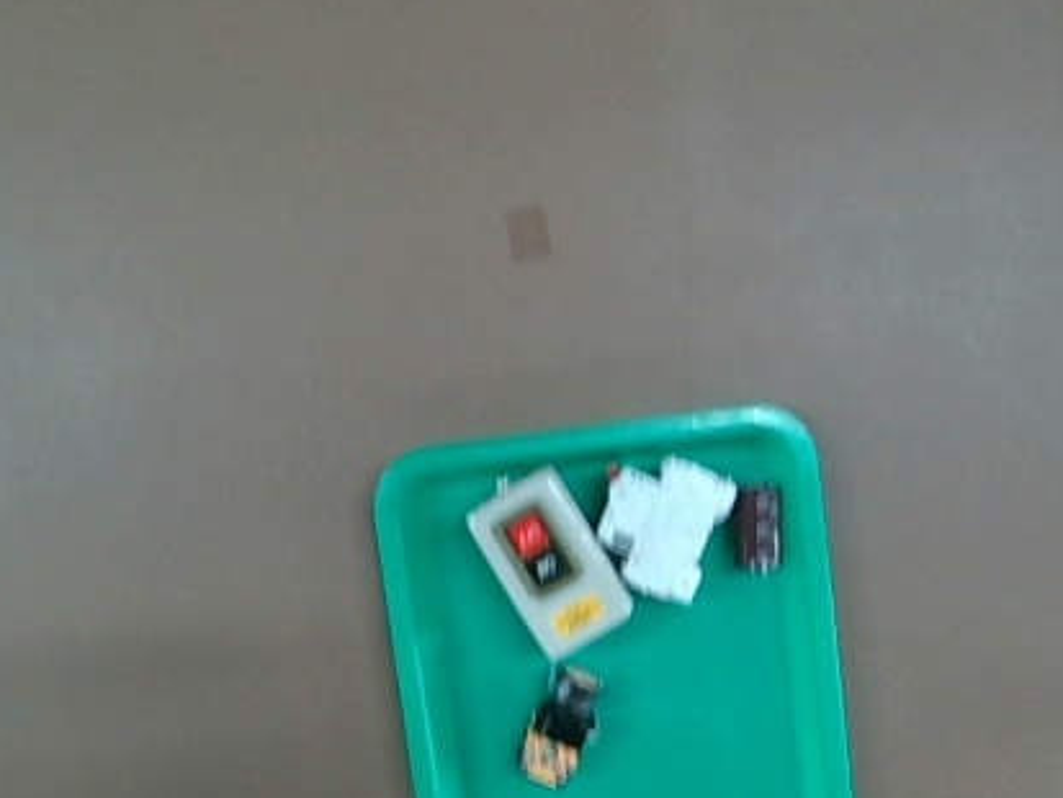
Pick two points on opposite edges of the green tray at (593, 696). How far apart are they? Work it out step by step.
Physical size ≈ 26.2 cm
Opposite edges: (405, 720), (837, 666)
Apparent size = √((837 − 405)² + (720 − 666)²) = 435 px
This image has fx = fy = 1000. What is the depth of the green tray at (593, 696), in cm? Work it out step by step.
Depth = focal length × physical size / apparent size = 1000 × 26.2 / 435 = 60.2 cm
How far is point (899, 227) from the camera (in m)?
0.594
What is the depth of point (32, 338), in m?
0.601
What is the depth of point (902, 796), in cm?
63.3
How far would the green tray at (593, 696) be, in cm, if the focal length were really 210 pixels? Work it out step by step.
Depth = focal length × physical size / apparent size = 210 × 26.2 / 435 = 12.6 cm
